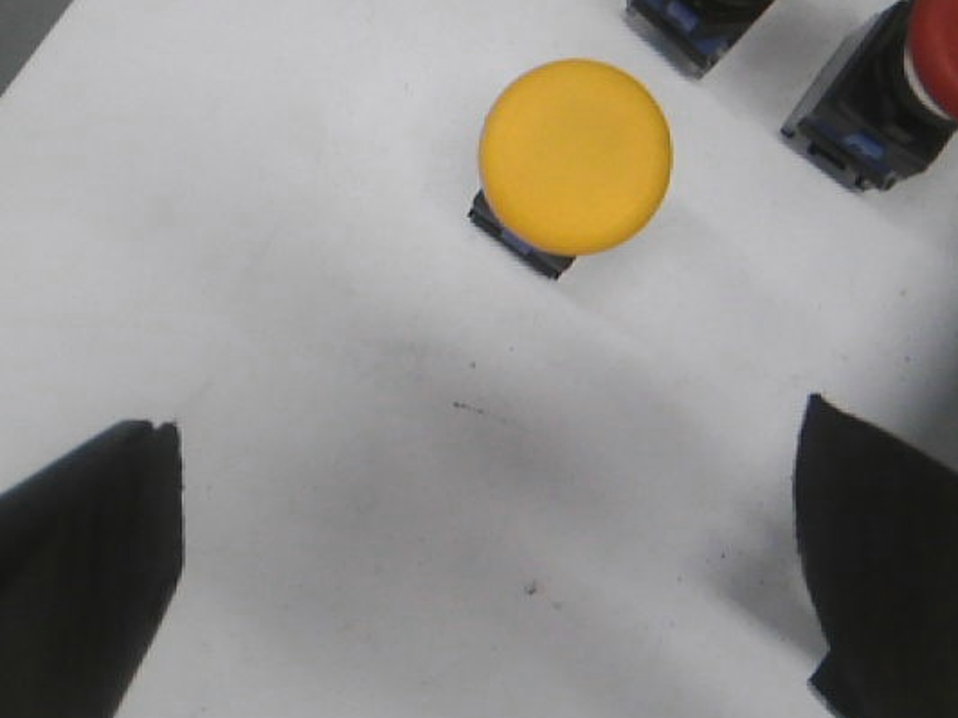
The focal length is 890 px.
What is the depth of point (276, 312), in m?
0.25
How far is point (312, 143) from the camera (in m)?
0.25
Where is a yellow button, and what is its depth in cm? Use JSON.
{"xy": [575, 137], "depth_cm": 17.4}
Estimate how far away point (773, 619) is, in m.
0.24
